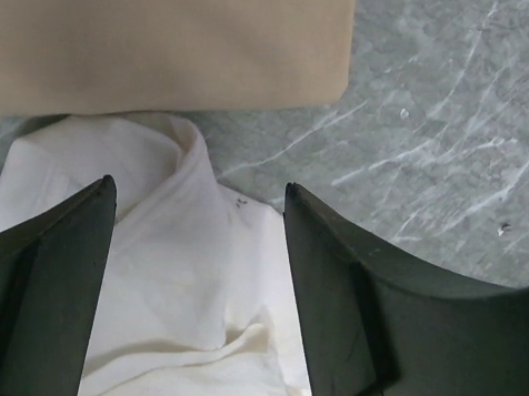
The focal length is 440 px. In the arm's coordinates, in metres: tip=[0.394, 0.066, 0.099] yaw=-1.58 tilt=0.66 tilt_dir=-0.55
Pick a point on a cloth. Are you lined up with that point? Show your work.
Cloth: pixel (197, 324)
Where the gripper would land if it went straight down: (144, 123)
Error right in the image ~ 0.025 m
Error up in the image ~ -0.130 m
Image right, in the arm's axes = (cos(yaw), sin(yaw)) = (cos(-1.58), sin(-1.58)) = (-0.009, -1.000)
Image up, in the arm's axes = (-sin(yaw), cos(yaw)) = (1.000, -0.009)
Move = error right * image right + error up * image up = 0.025 * (-0.009, -1.000) + (-0.130) * (1.000, -0.009) = (-0.130, -0.024) m
Target = tip + move = (0.394, 0.066) + (-0.130, -0.024) = (0.264, 0.042) m
Length of the move = sqrt((-0.130)**2 + (-0.024)**2) = 0.132 m
Lined up (within 0.02 m)? 0.132 >= 0.02, so no
